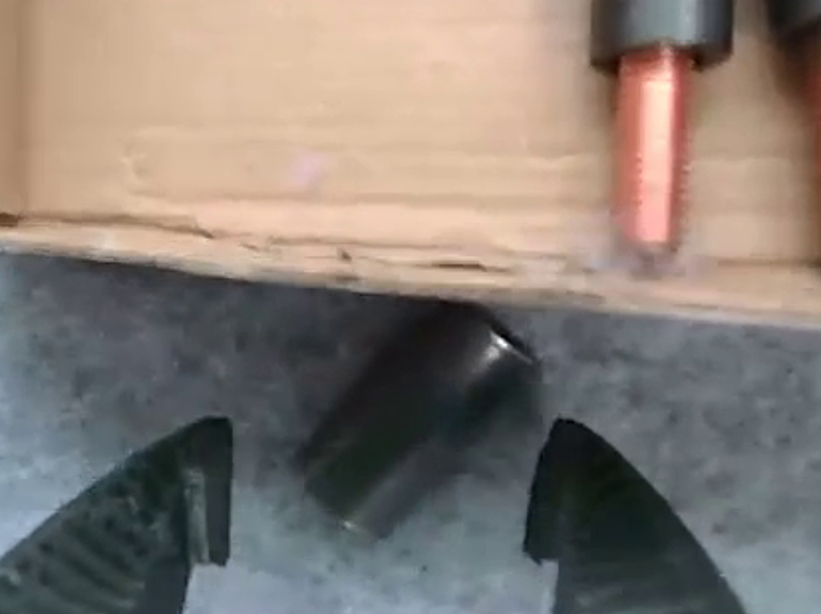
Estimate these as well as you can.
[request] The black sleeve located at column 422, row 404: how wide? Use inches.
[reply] I'd put it at 0.8 inches.
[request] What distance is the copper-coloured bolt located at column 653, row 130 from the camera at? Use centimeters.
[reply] It's roughly 12.5 centimeters from the lens.
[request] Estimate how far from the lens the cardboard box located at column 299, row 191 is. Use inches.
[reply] The cardboard box located at column 299, row 191 sits about 5.8 inches away.
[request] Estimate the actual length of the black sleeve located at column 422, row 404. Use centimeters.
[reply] It comes to about 4.0 centimeters.
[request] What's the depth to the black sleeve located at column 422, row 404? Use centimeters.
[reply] Roughly 13.7 centimeters from the viewpoint.
